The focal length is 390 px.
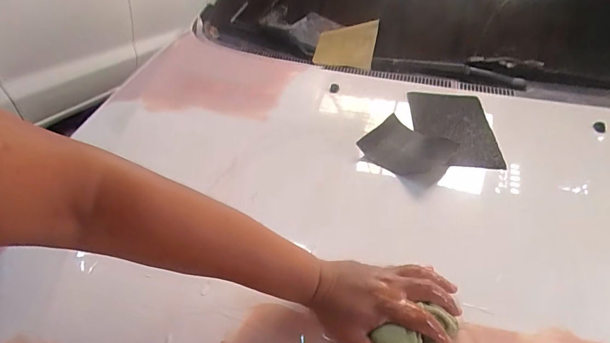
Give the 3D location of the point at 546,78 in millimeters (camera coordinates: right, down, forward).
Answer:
(601, -233, 976)

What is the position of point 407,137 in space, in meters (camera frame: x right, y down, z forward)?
(0.184, -0.062, 0.704)

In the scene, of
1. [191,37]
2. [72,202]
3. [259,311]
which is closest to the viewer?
[72,202]

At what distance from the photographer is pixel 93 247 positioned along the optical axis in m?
0.331

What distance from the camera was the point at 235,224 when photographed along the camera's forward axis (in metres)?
0.385

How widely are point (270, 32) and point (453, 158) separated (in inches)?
27.17

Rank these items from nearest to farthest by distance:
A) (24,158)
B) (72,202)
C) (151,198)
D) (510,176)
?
(24,158) < (72,202) < (151,198) < (510,176)

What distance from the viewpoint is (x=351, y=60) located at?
1.115 m

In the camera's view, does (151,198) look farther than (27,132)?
Yes

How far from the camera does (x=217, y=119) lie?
0.767m

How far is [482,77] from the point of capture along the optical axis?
926 millimetres

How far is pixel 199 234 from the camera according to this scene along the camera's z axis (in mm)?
365

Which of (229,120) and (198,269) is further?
(229,120)

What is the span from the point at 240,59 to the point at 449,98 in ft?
1.694

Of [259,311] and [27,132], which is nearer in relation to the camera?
[27,132]

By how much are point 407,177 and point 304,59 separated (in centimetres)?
46.0

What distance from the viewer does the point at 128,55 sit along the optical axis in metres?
2.252

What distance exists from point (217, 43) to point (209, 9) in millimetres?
146

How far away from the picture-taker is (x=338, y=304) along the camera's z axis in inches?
16.58

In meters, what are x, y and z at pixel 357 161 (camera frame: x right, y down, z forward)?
(0.087, -0.017, 0.647)

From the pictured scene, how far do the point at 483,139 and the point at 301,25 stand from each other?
2.041 feet

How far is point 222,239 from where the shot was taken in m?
0.375

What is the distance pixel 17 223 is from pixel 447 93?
789 mm
